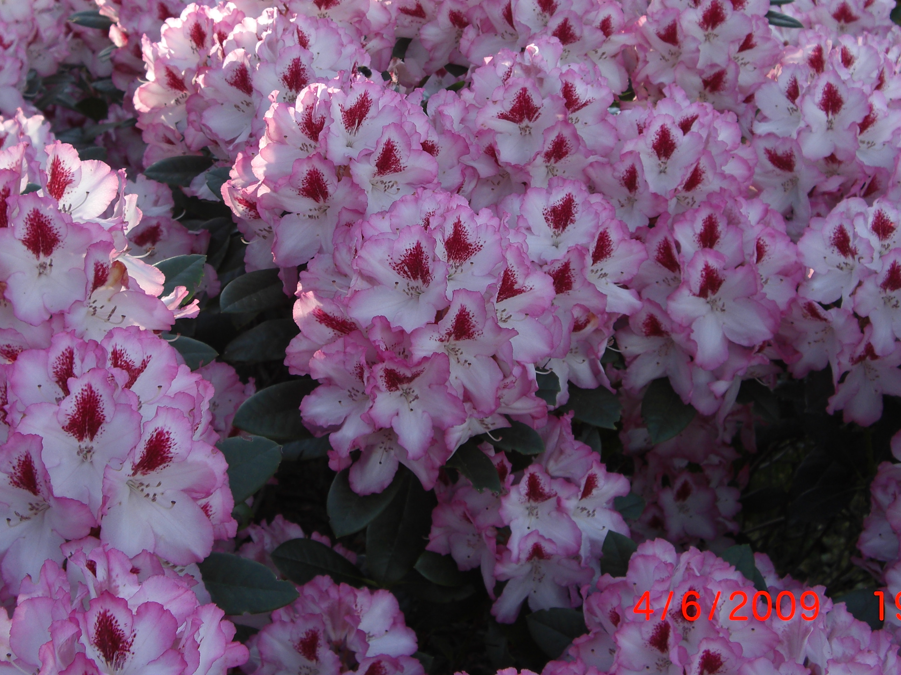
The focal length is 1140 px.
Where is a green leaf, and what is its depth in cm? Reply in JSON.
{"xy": [399, 533], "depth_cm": 74.7}
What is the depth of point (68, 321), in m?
0.62
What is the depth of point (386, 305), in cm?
66.0
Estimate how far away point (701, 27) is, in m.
0.93
